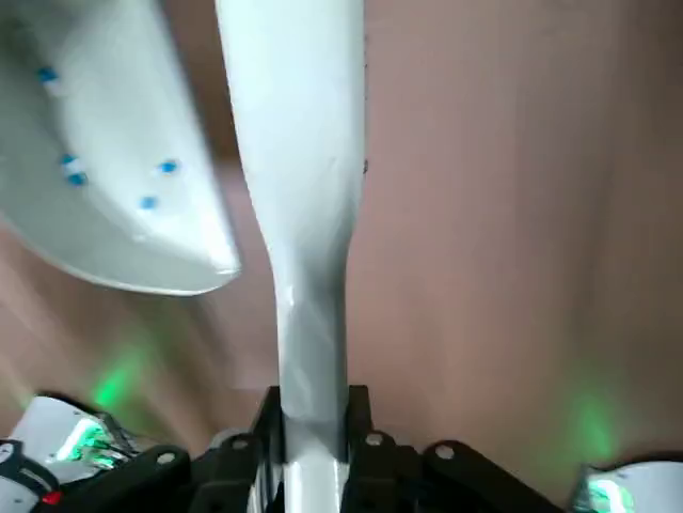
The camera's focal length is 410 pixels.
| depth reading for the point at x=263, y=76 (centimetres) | 10.4 |
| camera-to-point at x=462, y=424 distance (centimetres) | 57.8 |
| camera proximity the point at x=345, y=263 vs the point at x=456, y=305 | point at x=345, y=263 |
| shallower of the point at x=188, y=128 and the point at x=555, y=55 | point at x=555, y=55 |
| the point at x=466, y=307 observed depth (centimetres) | 44.3 |
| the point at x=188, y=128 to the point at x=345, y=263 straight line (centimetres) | 31.0 |
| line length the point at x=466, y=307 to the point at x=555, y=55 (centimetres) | 25.1 |
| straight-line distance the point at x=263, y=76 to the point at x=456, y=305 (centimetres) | 38.1 |
